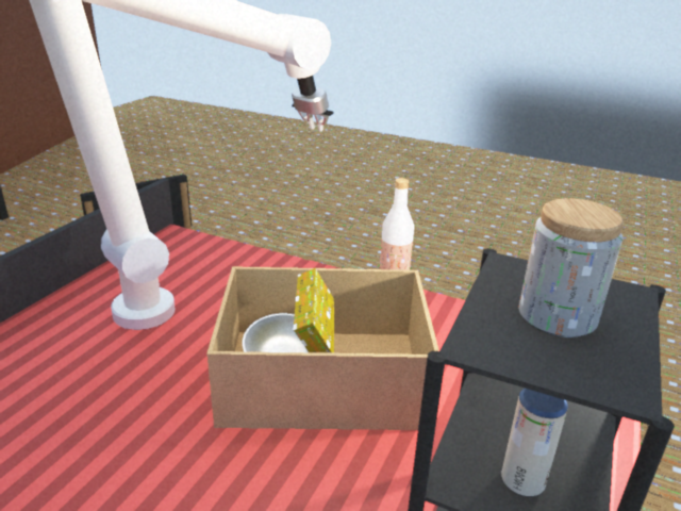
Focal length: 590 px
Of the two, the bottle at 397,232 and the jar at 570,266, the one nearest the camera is the jar.
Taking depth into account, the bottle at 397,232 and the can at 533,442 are 31.2 in apart.
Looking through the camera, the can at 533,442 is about 26.3 in away.
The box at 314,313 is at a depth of 42.1 in.
